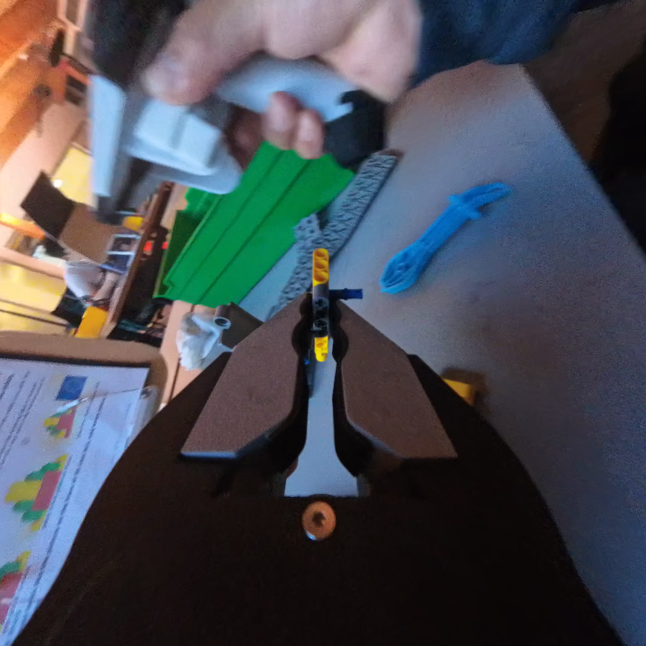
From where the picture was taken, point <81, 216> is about 1671 millimeters away.
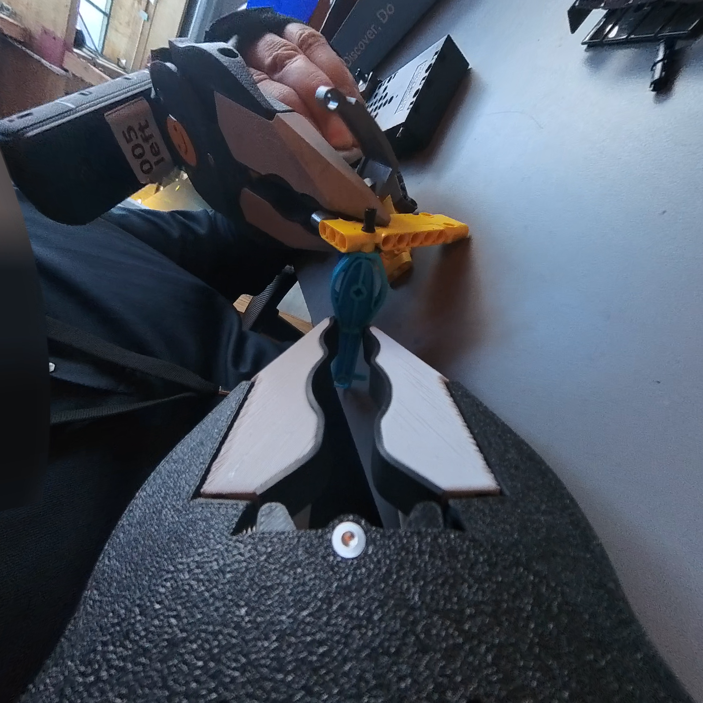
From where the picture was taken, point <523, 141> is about 142 millimeters away.
